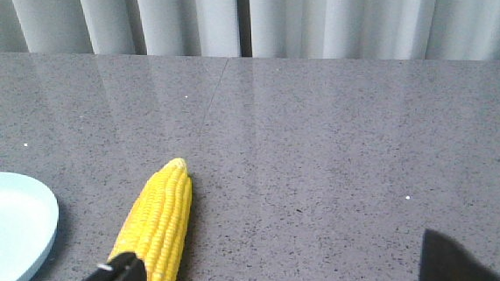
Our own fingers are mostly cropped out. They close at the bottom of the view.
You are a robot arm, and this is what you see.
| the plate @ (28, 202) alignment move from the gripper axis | 23.2 cm to the left / 10.3 cm down |
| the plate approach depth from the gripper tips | 25.8 cm |
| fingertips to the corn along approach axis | 18.0 cm |
